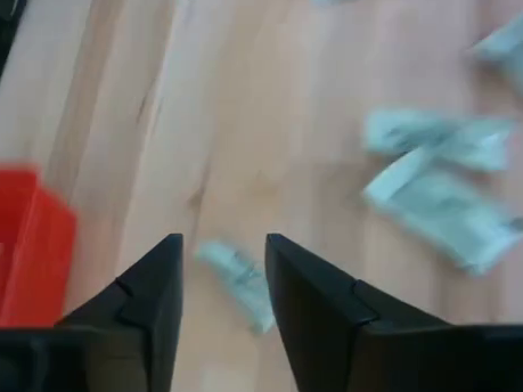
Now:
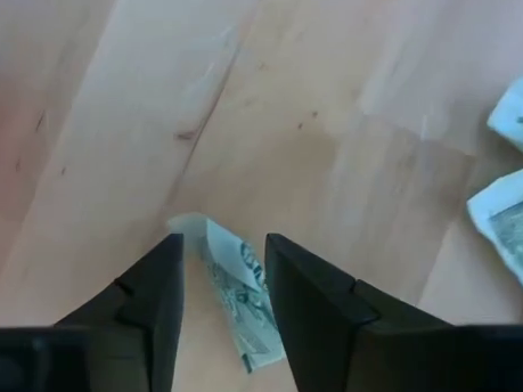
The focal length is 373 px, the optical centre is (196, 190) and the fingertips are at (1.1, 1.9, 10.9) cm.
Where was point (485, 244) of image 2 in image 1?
[391, 221]
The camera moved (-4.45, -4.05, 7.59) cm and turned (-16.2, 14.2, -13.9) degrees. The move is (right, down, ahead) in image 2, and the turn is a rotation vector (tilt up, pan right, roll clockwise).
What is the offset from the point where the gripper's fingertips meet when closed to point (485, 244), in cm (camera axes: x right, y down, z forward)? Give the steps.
Match in image 1: (391, 221)
Lens distortion: small
Corrected for the turn = (391, 221) rotated by (16.2, -14.2, 13.9) degrees = (286, 149)
Shift in x = 286 - 485 = -199 px
Pixels from centre = 286 - 196 = 90 px
Depth = (focal length * move right - pixels from centre * move ahead) / shift = (373 * (-4.45) - 90 * 7.59) / (-199) = (-1659.85 - 683.1) / (-199) = -2342.95 / (-199) = 11.8 cm
Right of the camera ≈ 9.3 cm
Down from the camera ≈ 1.7 cm
Offset = (right, down, depth) - fingertips = (9.3, 1.7, 11.8) - (1.1, 1.9, 10.9) = (8.2, -0.2, 0.9) cm
Would the fingertips close on that exact spot? no
